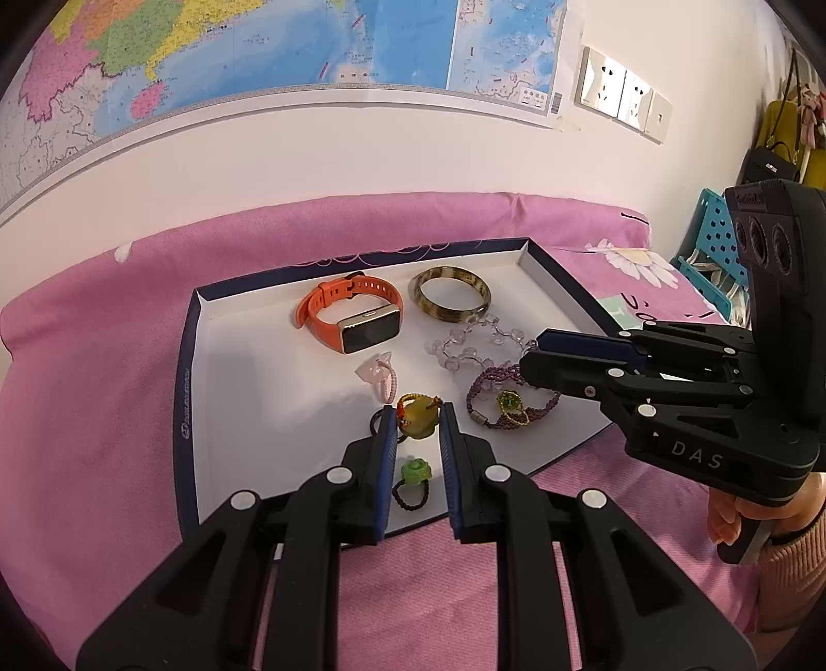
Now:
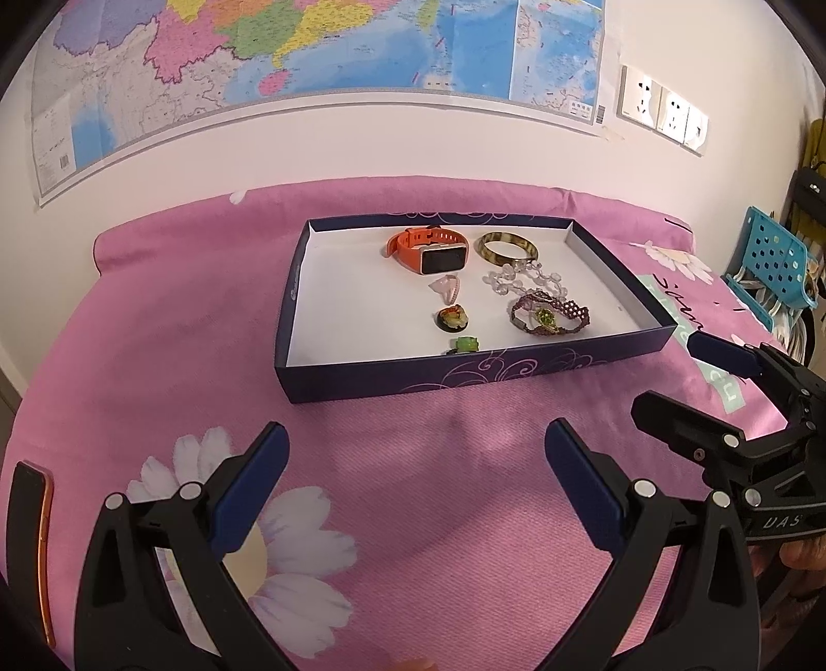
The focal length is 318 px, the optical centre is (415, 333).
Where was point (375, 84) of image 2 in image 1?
[270, 84]
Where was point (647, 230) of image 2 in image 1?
[601, 228]
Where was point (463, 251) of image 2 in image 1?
[396, 315]
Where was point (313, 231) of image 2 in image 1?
[204, 302]
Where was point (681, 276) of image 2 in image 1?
[646, 284]
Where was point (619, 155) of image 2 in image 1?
[574, 148]
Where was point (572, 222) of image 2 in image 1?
[527, 242]
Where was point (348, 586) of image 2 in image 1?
out of view
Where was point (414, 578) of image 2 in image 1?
out of view
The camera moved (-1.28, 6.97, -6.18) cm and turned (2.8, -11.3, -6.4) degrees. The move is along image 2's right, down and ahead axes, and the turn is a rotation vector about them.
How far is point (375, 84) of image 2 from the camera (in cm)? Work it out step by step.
Match in image 1: (270, 84)
Lens distortion: too large to triangulate
Depth by eye ≈ 27.2 cm
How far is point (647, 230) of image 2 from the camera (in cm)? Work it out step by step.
Match in image 1: (601, 228)
Lens distortion: too large to triangulate
Depth by eye ≈ 42.0 cm
